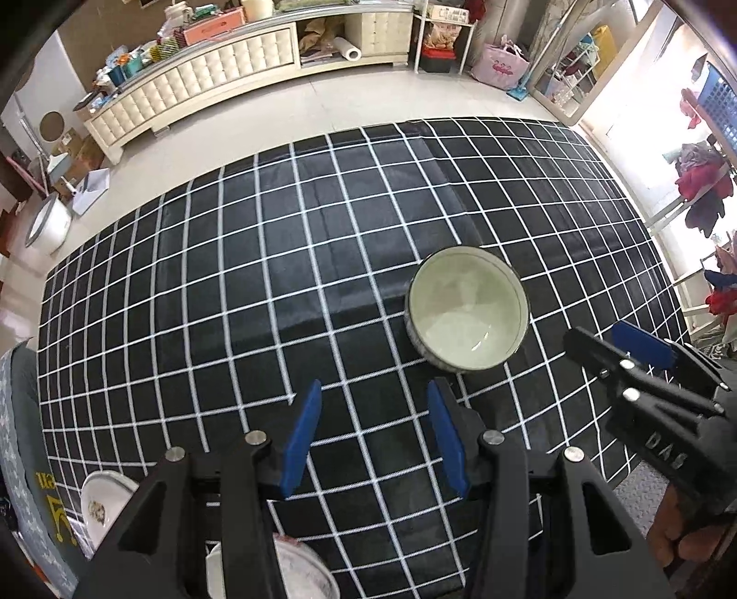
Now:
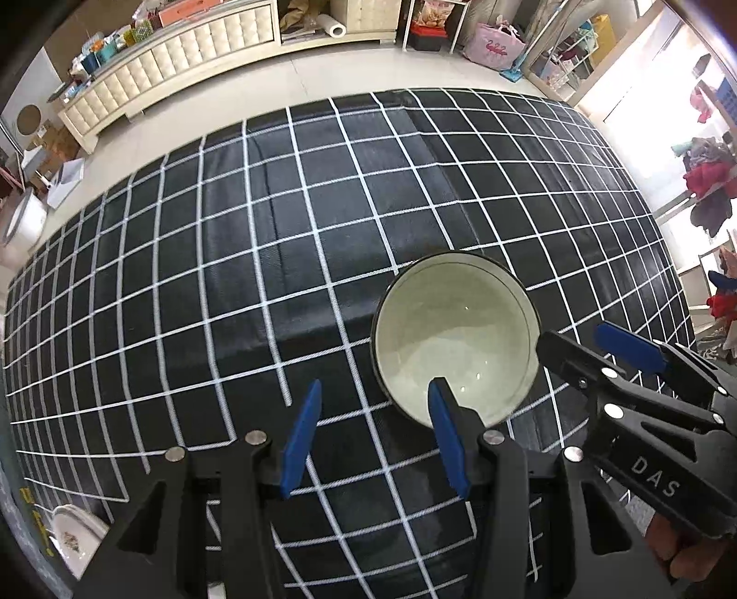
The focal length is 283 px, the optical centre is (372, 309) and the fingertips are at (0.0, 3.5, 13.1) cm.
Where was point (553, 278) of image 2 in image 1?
[544, 271]
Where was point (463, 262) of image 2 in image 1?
[469, 253]
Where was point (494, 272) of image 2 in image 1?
[494, 261]
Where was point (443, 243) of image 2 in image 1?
[454, 243]
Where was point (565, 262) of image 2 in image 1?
[554, 259]
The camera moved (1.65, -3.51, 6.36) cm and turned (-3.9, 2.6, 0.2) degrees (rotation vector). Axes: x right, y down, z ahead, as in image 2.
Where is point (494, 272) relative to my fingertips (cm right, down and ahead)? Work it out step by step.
Match in image 1: (494, 261)
Lens distortion: too large to triangulate
Depth by eye ≈ 16.3 cm
Right of the camera ≈ 7.6 cm
Down from the camera ≈ -2.3 cm
Offset = (right, down, depth) − fingertips = (7.6, -2.3, 16.3) − (0.0, 3.5, 13.1) = (7.6, -5.8, 3.2) cm
Would closing now pinch that exact spot? no
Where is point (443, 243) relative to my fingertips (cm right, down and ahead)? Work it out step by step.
Match in image 1: (454, 243)
Lens distortion: small
Corrected for the turn = (454, 243) rotated by (3.9, -2.6, -0.2) degrees = (441, 223)
Disparity in y = 223 − 243 = -20 px
Pixels from centre = 223 − 309 = -86 px
Depth = (focal length × move down − pixels from centre × move ahead) ÷ disparity = (283 × (-3.51) − (-86) × 6.36) ÷ (-20) = (-993.33 − (-546.96)) ÷ (-20) = -446.37 ÷ (-20) = 22.3 cm
Right of the camera ≈ 5.8 cm
Down from the camera ≈ -5.3 cm
Offset = (right, down, depth) − fingertips = (5.8, -5.3, 22.3) − (0.0, 3.5, 13.1) = (5.8, -8.8, 9.2) cm
Would closing now pinch that exact spot? no
